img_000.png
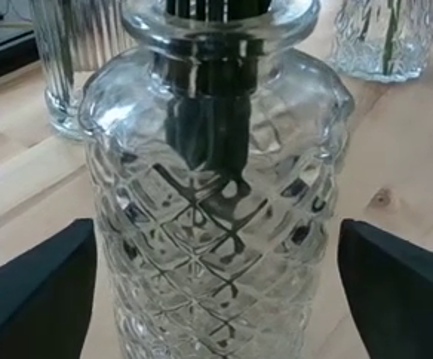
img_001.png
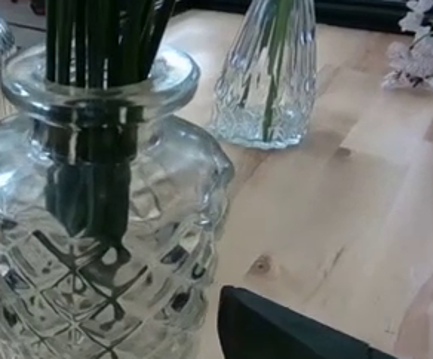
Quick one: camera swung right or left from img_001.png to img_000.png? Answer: Left
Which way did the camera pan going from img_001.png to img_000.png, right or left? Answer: Left
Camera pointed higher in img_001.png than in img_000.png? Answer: Yes
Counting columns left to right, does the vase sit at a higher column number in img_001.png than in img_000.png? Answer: No
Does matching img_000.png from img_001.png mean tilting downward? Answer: Yes
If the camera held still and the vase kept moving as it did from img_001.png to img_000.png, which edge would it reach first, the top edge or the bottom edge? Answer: The top edge
